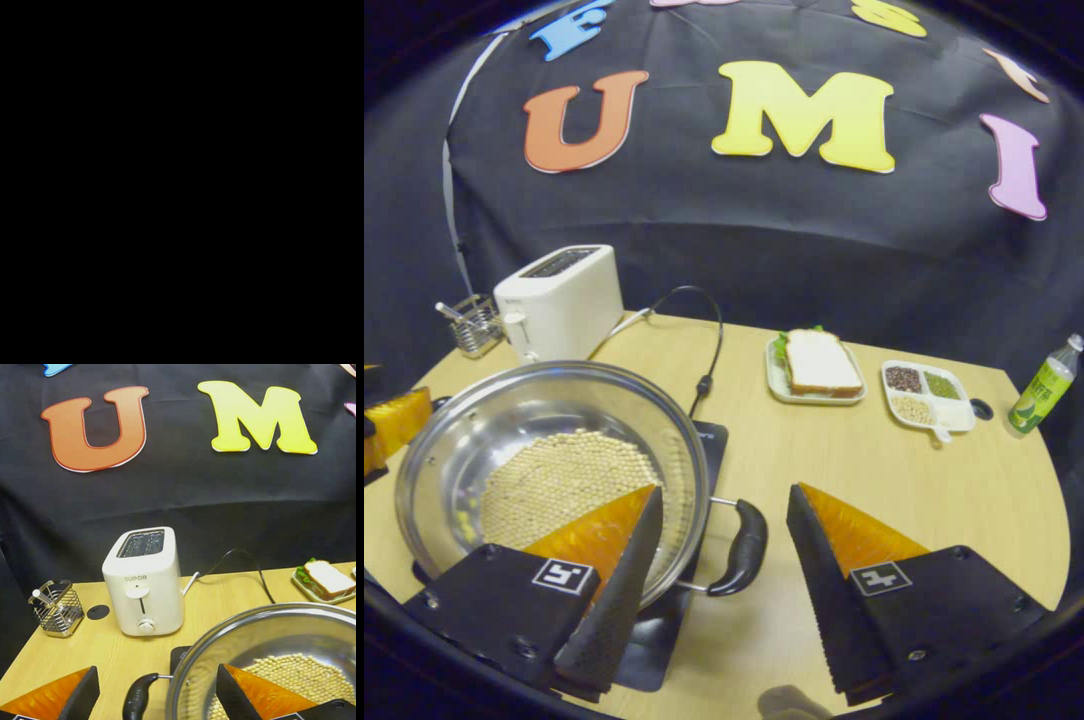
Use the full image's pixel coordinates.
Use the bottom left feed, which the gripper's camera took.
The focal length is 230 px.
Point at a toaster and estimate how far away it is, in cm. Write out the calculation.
Pixel: (143, 582)
Endpoints: (108, 587), (180, 578)
Size in pixels = √((180 − 108)² + (587 − 578)²) = 73 px
Real size ≈ 11.0 cm
Distance from the camera = focal length × real size ÷ size in pixels = 230 × 11.0 ÷ 73 = 34.7 cm
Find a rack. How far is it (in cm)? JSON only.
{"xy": [58, 607], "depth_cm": 36.7}
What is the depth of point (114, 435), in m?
0.469
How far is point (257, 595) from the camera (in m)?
0.462
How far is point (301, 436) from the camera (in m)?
0.432
